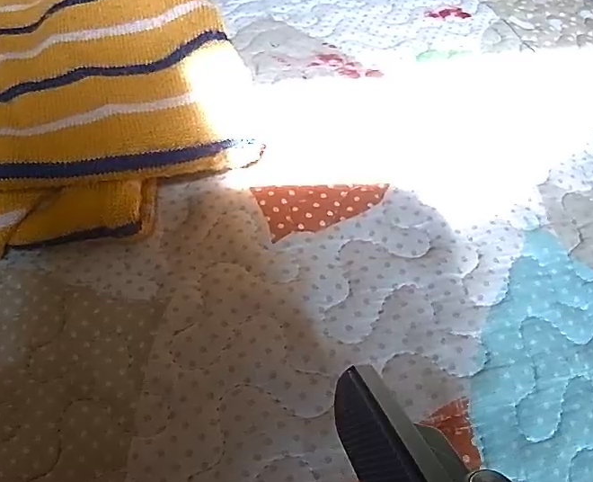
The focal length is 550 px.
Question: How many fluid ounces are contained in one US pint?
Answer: One US pint contains 16 US fluid ounces.

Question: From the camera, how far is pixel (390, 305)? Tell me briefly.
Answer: Somewhere near 171 millimeters.

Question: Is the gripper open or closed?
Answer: Unclear; only part of it is visible

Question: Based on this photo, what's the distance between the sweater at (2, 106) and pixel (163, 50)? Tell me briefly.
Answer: Roughly 65 millimeters in a straight line.

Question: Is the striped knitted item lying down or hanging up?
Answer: The striped knitted item is lying down.

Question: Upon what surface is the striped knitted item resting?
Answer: A patterned patchwork quilt

